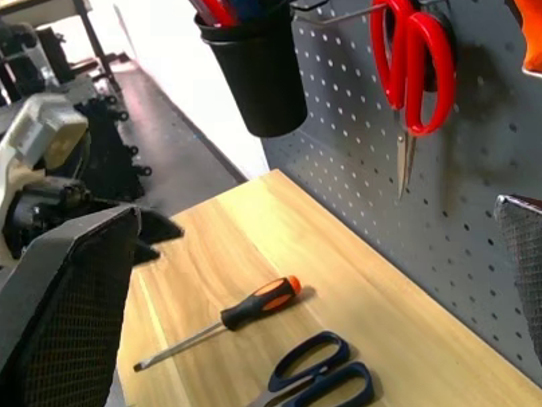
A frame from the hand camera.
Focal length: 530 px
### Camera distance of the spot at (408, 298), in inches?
approximately 20 in

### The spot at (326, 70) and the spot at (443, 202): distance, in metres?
approximately 0.17 m

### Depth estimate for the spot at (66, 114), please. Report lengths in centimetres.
approximately 37 cm

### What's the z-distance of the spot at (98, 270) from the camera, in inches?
approximately 3 in

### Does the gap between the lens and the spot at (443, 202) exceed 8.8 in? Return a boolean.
true

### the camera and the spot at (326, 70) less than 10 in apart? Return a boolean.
false

